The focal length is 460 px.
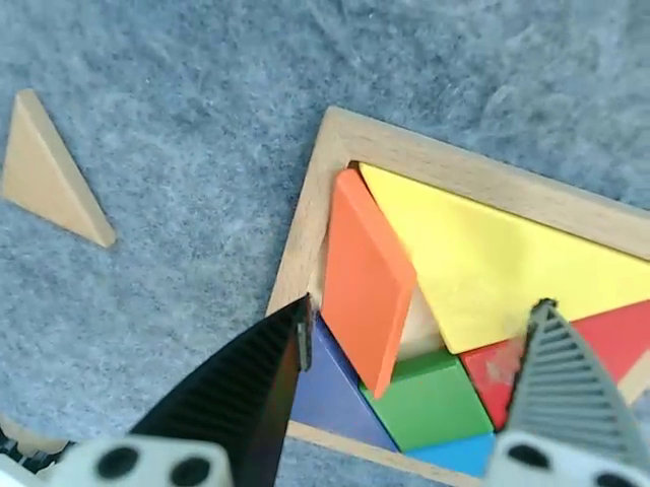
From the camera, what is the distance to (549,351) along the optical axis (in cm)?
10.1

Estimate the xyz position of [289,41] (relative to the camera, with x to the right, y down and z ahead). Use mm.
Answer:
(-8, -53, 119)

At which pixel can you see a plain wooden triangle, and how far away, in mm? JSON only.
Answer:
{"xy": [51, 172], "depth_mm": 131}

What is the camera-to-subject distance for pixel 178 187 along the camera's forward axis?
0.139 metres

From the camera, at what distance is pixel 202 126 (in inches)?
5.12

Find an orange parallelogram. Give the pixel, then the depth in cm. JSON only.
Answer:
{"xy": [366, 279], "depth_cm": 13.1}

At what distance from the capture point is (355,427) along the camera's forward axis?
0.166 m

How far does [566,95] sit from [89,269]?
0.152m

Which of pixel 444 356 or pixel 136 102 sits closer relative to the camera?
pixel 136 102

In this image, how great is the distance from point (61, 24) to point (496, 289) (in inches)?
5.51

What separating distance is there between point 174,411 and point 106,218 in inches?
3.17

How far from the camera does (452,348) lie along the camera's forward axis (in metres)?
0.146

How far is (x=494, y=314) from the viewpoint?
139 millimetres

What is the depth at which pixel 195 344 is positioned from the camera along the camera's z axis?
16.4 cm

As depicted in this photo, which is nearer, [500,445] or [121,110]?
[500,445]

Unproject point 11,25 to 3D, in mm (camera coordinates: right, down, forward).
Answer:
(-83, -59, 121)

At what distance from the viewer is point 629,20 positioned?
4.42 inches

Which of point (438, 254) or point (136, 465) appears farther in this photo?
point (438, 254)

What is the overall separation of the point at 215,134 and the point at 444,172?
65mm
